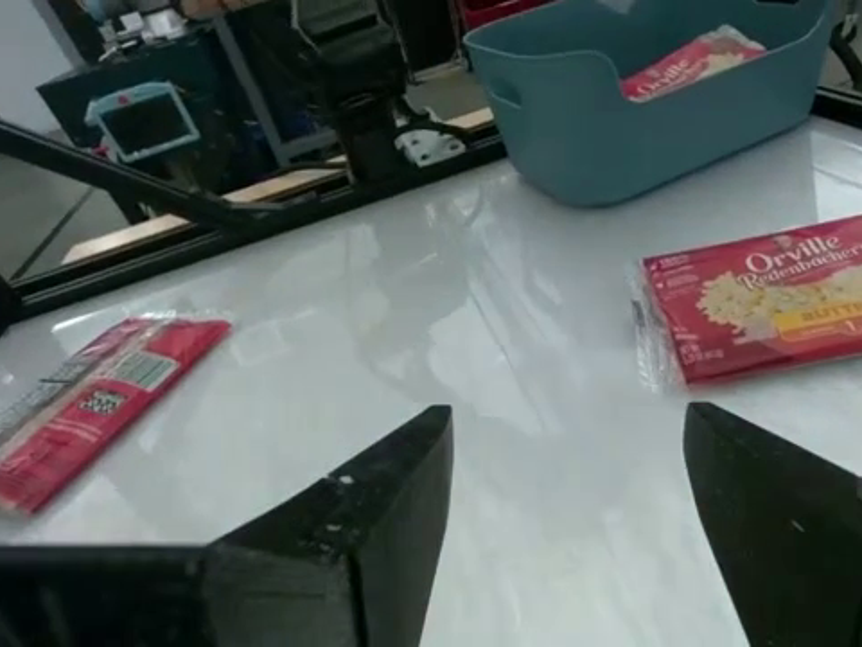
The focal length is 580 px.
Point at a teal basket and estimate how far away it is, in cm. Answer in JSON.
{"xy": [598, 146], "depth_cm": 39.6}
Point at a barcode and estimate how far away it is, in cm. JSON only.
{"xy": [142, 369], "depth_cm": 37.0}
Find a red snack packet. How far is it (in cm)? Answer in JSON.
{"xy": [850, 286], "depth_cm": 28.8}
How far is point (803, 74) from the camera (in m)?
0.438
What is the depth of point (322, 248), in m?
0.490
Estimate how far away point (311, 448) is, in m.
0.299
